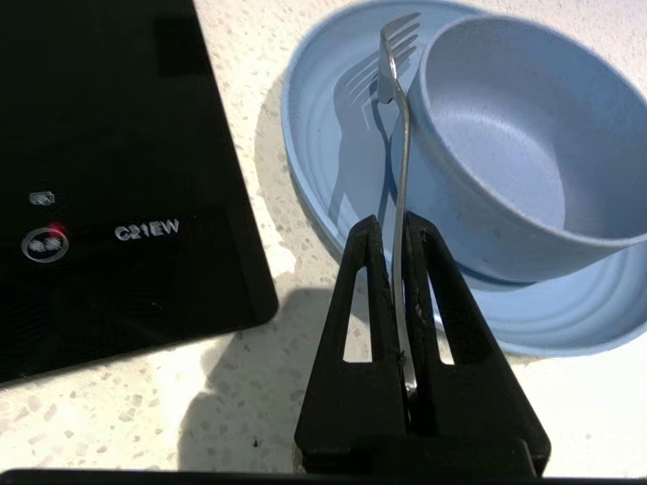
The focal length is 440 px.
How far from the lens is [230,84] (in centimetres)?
21.0

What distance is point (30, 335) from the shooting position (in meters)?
0.139

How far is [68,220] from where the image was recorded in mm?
158

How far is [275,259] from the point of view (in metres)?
0.174

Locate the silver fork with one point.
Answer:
(405,135)

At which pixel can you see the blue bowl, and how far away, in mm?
(544, 142), 224 mm

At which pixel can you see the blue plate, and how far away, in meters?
(592, 316), 0.179 meters

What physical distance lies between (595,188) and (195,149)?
0.614 ft

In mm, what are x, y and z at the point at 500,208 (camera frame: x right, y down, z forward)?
(60, -11, 143)

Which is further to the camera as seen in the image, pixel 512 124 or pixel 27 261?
pixel 512 124

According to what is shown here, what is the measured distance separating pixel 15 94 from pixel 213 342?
0.412ft

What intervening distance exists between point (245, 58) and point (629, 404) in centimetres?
23.7

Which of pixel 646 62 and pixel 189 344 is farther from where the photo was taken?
pixel 646 62

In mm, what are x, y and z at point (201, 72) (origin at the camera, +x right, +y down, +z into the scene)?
(-56, -78, 203)

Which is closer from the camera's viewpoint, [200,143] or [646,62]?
[200,143]

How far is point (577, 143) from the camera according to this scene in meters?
0.214

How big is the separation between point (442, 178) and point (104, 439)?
14.0 centimetres

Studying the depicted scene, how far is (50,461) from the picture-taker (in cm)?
13.0

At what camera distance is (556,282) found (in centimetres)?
19.2

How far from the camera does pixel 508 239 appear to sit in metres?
0.153
